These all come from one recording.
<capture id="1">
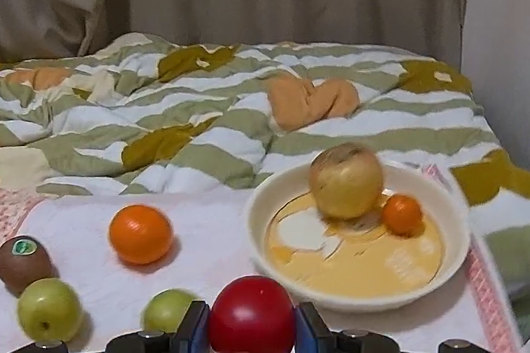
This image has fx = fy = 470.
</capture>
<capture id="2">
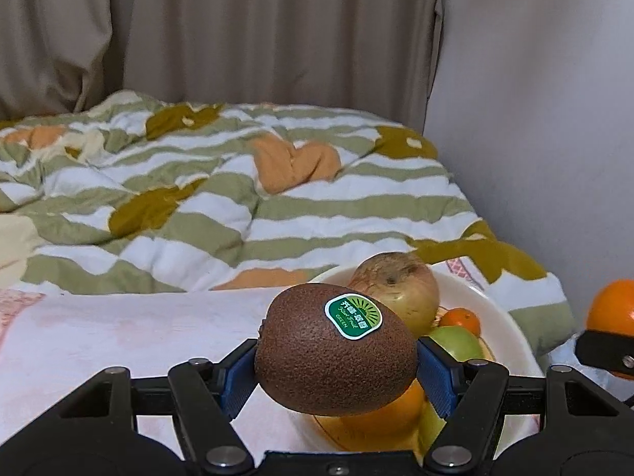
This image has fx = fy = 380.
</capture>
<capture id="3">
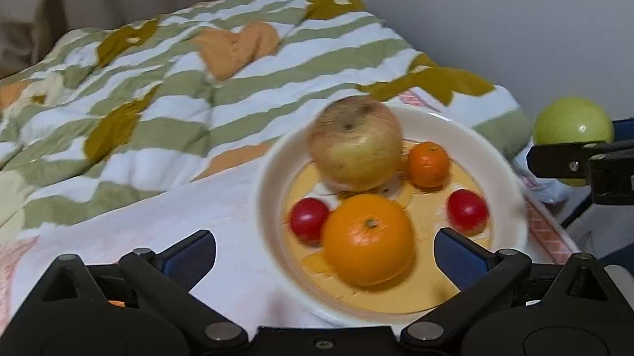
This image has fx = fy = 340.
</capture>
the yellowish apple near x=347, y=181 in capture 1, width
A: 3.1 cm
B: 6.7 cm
B
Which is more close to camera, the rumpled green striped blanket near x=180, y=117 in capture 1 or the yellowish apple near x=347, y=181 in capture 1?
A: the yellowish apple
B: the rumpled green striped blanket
A
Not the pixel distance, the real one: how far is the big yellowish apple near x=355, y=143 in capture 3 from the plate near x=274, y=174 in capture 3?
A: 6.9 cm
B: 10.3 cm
A
